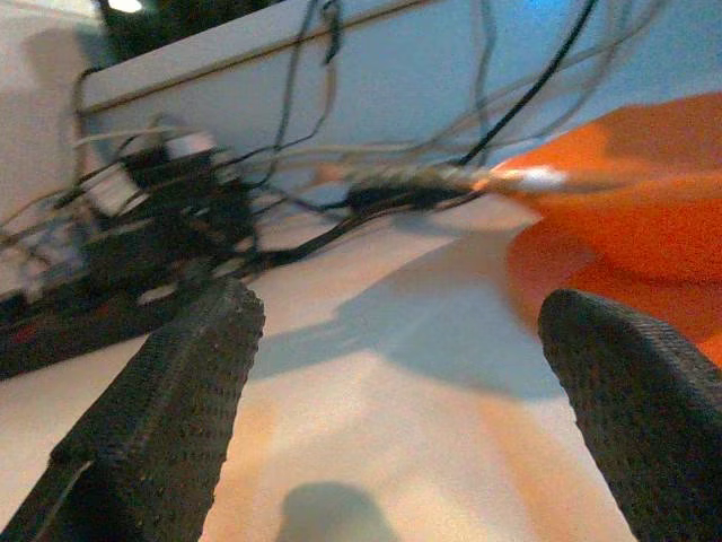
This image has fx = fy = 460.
Which of these two is further from the camera: the spot at x=8, y=317, the spot at x=654, y=507? Reply in plain English.
The spot at x=8, y=317 sits farther back.

Give me the range from the camera to the spot at x=90, y=271. Reply in plain English.
The spot at x=90, y=271 sits about 13.0 inches away.

Which one's nearer, the spot at x=166, y=252 or the spot at x=385, y=394? Reply in plain English.
The spot at x=385, y=394 is nearer.

How long would a straight line from the spot at x=166, y=252 to the spot at x=384, y=263 be? Reply in plain English.
approx 6.9 inches

The spot at x=384, y=263 and the spot at x=278, y=379: which is further from the camera? Reply in plain English.
Farther: the spot at x=384, y=263

Measure the spot at x=90, y=271 to the spot at x=8, y=317, straight line. Reply in plain English.
Close to 2.5 inches.

